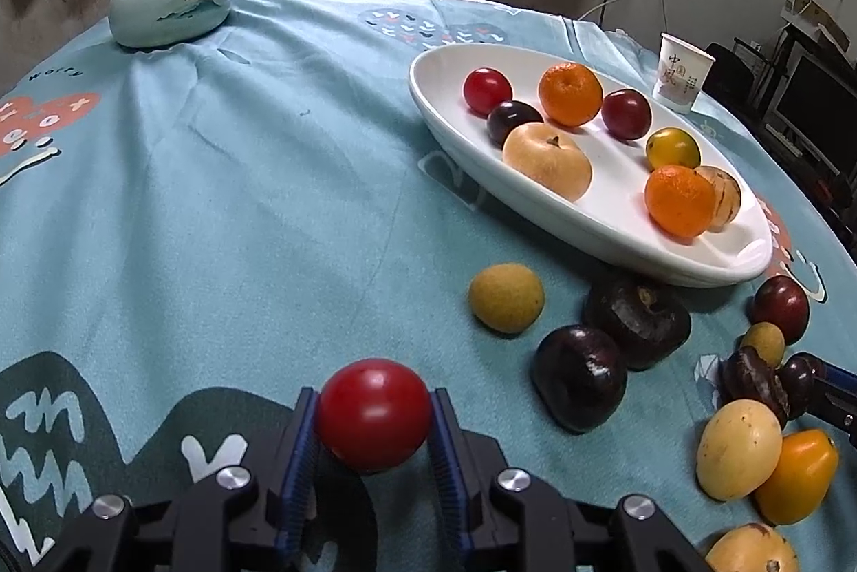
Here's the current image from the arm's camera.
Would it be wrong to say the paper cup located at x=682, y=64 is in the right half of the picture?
no
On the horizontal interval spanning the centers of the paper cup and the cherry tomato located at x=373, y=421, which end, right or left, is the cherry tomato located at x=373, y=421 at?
left
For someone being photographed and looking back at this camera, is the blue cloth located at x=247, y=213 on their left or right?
right
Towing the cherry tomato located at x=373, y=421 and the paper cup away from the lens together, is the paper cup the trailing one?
no
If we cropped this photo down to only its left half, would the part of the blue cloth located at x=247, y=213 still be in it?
yes
